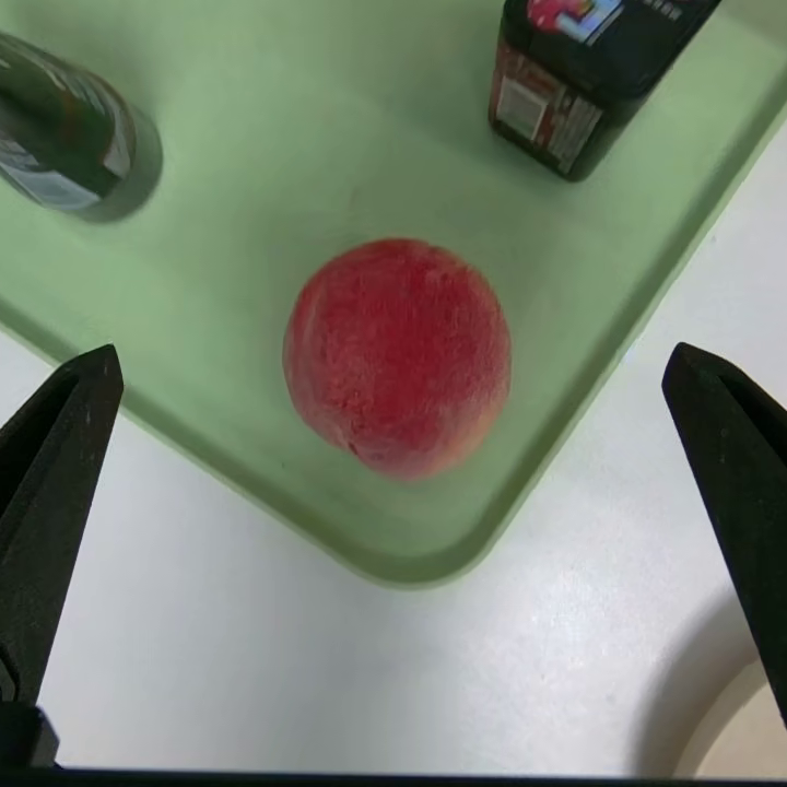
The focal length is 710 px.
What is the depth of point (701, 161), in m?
0.244
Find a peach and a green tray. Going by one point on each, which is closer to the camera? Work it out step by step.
Peach: pixel (398, 329), depth ≈ 19.1 cm
Green tray: pixel (316, 100), depth ≈ 26.2 cm
Depths: 19.1 < 26.2
Closer: peach
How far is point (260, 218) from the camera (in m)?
0.265
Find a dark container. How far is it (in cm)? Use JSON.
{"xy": [588, 50], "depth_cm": 17.1}
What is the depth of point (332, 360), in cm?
19.8
